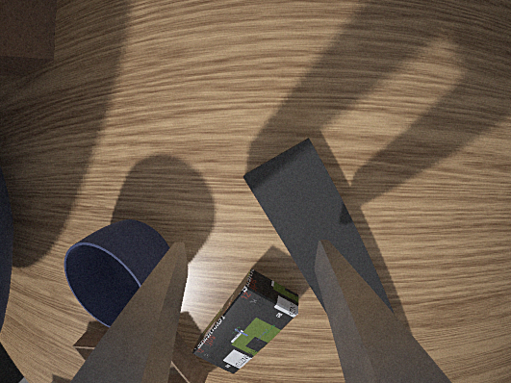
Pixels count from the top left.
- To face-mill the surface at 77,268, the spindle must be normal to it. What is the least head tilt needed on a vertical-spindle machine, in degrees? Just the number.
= 89
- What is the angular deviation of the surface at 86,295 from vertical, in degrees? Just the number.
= 1
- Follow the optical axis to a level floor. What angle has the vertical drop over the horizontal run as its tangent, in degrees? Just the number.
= 71
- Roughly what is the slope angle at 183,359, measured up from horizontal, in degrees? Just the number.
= 90
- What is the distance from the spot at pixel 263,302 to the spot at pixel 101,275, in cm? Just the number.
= 9.4
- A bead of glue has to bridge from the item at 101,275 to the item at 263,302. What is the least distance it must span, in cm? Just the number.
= 2.9
